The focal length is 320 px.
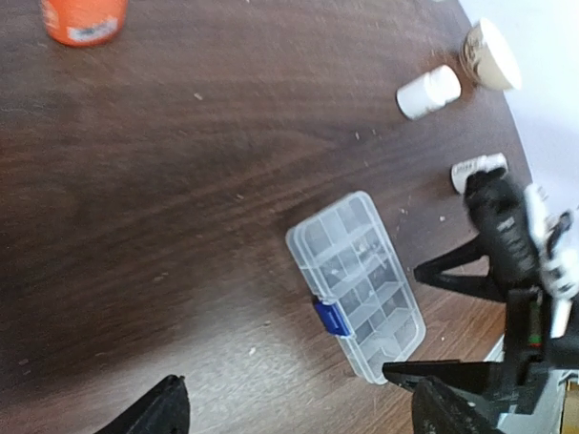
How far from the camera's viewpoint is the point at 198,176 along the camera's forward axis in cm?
18.4

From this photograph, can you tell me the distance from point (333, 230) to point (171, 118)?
12.7 cm

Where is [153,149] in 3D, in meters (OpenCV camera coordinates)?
(-0.079, -0.040, 0.172)

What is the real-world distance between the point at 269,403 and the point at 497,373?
134 mm

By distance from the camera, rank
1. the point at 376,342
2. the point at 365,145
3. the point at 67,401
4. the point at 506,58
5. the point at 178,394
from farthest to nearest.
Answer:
the point at 506,58 → the point at 365,145 → the point at 376,342 → the point at 67,401 → the point at 178,394

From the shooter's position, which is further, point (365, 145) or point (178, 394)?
point (365, 145)

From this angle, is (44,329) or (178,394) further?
(44,329)

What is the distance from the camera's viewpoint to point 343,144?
245mm

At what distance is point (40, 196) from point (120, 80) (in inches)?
3.29

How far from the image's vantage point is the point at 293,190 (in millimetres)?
214

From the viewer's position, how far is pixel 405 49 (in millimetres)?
327

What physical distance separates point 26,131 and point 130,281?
0.349 feet

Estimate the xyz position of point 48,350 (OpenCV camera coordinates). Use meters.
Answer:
(-0.125, 0.067, 0.124)

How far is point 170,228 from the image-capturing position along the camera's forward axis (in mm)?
170

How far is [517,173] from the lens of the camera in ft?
1.45

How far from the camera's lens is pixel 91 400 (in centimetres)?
12.8

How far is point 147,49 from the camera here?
0.18m

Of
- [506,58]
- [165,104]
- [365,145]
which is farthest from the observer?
[506,58]

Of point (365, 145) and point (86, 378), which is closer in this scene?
point (86, 378)

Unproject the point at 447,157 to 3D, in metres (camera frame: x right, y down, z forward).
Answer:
(0.174, -0.067, 0.322)

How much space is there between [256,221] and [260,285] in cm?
3.9

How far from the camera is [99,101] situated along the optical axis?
6.29 inches

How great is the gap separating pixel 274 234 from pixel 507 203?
0.14 meters
